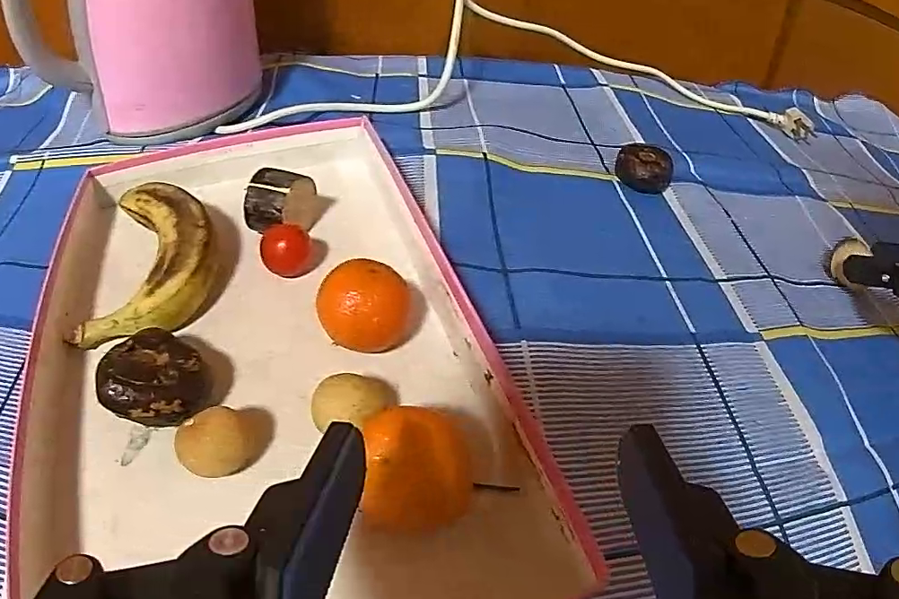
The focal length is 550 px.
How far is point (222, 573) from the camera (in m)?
0.068
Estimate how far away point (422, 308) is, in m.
0.254
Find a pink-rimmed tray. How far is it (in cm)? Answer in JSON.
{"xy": [487, 356], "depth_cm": 20.6}
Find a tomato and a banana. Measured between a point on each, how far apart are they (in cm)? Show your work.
Tomato: at (285, 251), depth ≈ 24.8 cm
Banana: at (171, 256), depth ≈ 22.8 cm
Gap in the image plane ≈ 5.3 cm
Depth gap = 24.8 - 22.8 = 2.0 cm
Distance = sqrt(gap in the image plane^2 + depth gap^2) = sqrt(5.3^2 + 2.0^2) = 5.7 cm
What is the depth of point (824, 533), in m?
0.187
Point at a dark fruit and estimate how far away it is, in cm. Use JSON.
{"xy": [151, 377], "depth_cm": 17.3}
